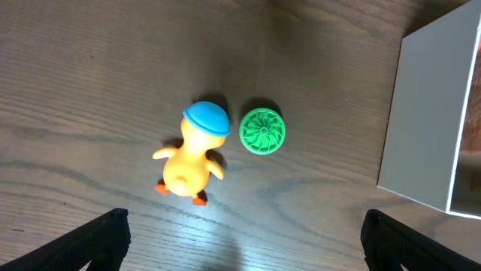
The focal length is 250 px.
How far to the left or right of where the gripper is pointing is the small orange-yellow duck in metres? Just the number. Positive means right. -0.054
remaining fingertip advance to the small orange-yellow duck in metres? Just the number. 0.142
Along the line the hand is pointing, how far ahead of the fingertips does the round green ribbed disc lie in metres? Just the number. 0.175
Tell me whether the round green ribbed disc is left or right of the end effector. right
